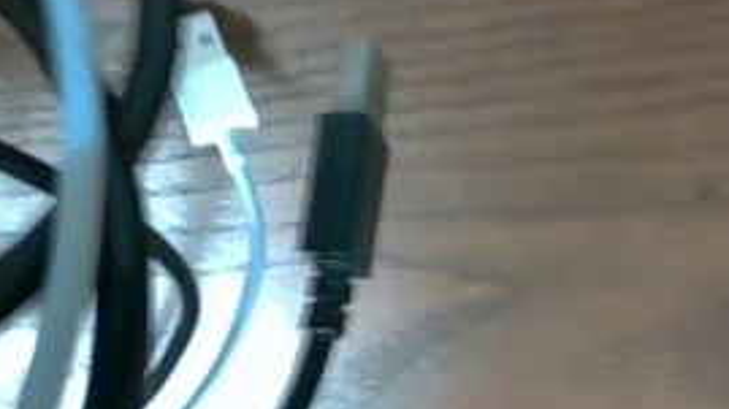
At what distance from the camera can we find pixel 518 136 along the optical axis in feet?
0.66

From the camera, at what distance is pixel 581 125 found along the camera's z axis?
0.20 m

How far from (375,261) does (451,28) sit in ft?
0.17

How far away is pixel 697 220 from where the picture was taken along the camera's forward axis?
21.4cm

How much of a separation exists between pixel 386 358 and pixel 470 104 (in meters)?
0.06

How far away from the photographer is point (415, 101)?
0.20 metres

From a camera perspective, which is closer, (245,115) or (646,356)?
(245,115)

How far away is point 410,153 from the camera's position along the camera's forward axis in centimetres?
19.8

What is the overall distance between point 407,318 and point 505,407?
0.117 ft

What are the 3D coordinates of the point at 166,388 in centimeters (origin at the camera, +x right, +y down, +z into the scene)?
(-4.8, 4.5, 21.0)

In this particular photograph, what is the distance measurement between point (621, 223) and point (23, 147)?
13.3cm

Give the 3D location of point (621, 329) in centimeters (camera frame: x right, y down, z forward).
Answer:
(5.8, 3.0, 22.1)

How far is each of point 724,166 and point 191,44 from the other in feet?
0.38

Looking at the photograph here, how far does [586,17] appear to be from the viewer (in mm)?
194

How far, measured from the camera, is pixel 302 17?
0.18m

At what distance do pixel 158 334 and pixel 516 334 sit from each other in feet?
0.28

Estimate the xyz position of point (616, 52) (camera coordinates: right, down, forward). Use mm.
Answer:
(49, -30, 198)

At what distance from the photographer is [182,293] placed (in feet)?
0.65

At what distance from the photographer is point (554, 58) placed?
0.644ft
